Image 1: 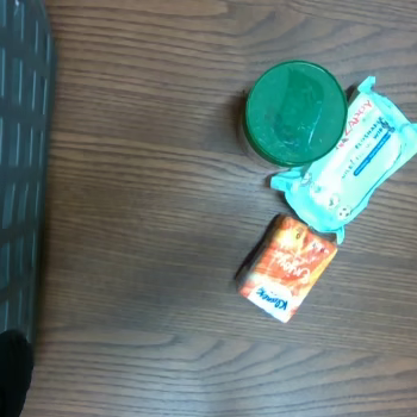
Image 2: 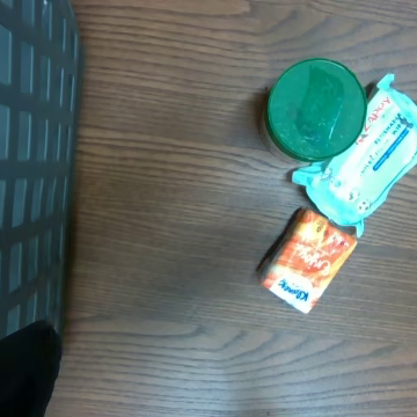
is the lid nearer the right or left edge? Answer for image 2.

right

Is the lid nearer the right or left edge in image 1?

right

